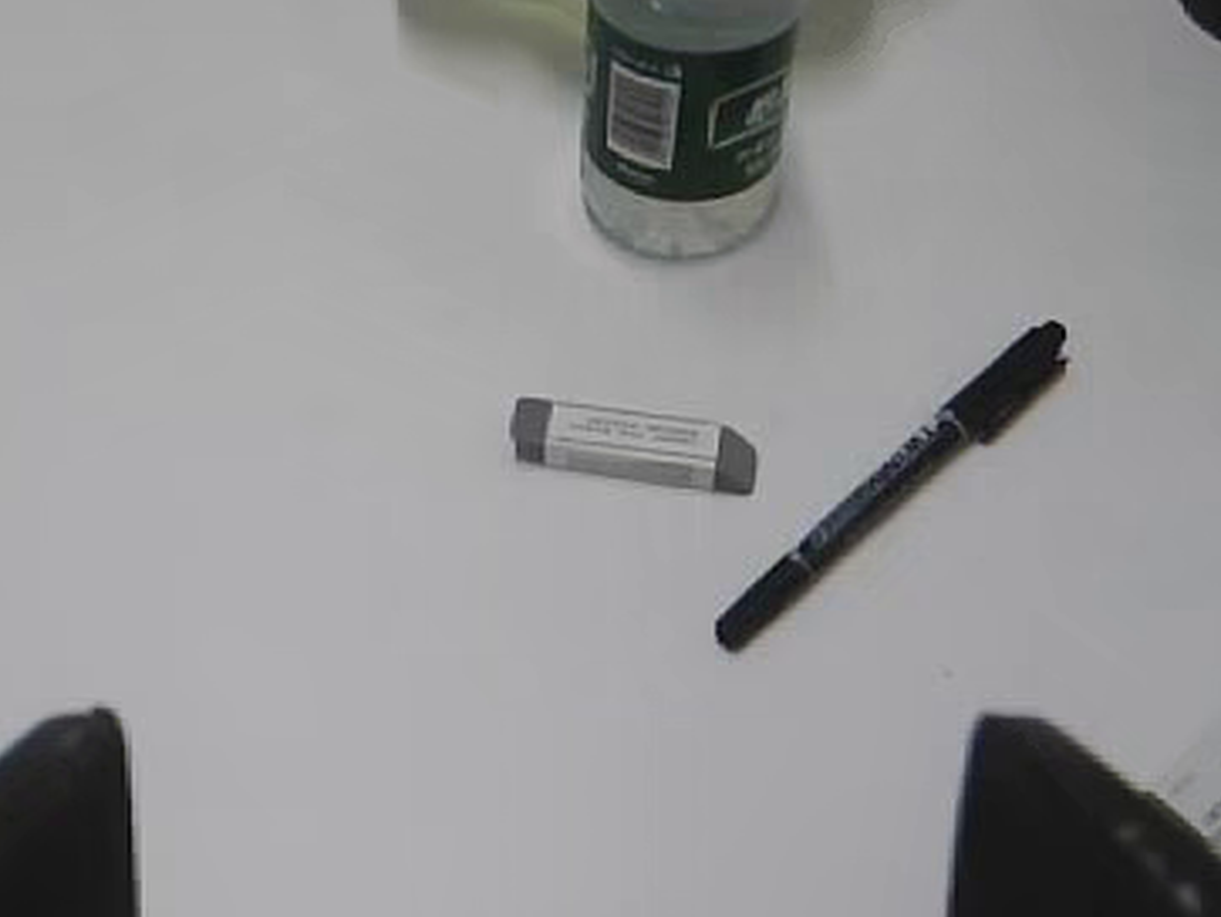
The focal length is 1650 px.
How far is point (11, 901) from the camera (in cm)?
9.5
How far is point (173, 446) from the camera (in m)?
0.449
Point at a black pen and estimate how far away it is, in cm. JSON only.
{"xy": [976, 416], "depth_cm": 44.1}
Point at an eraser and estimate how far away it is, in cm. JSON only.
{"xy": [669, 450], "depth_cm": 43.3}
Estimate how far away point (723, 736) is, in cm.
38.9
